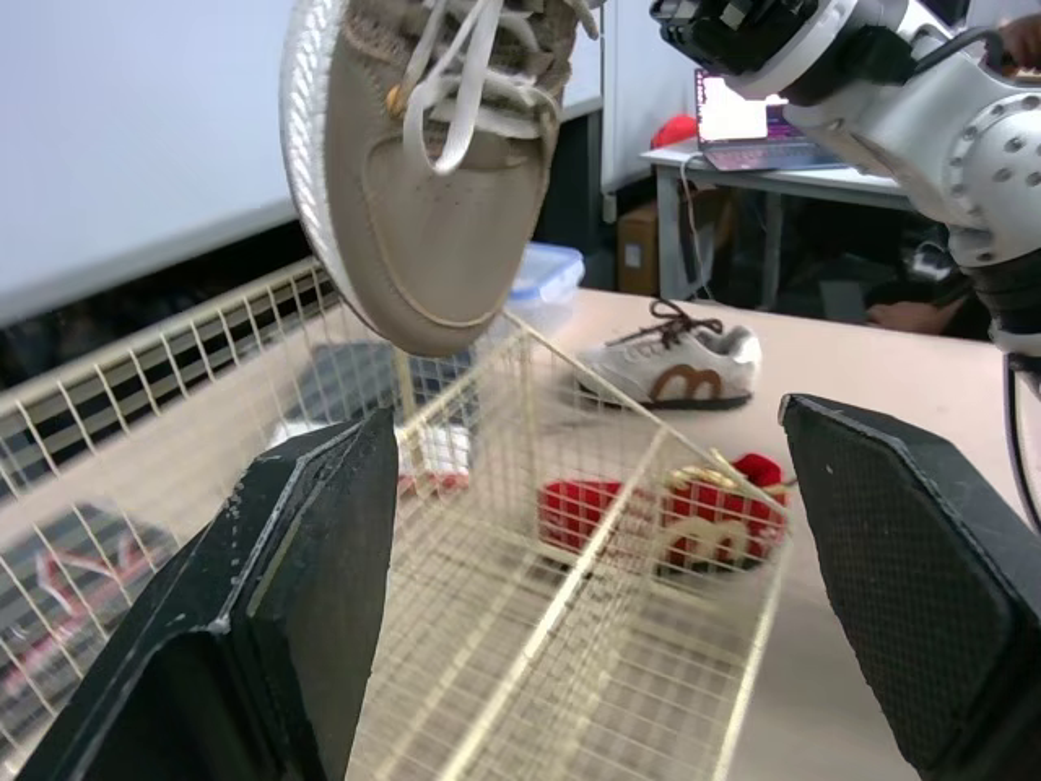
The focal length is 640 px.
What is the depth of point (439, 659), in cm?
34.6
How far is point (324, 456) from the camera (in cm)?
7.5
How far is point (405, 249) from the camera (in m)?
0.211
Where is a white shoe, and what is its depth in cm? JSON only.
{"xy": [685, 362], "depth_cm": 53.2}
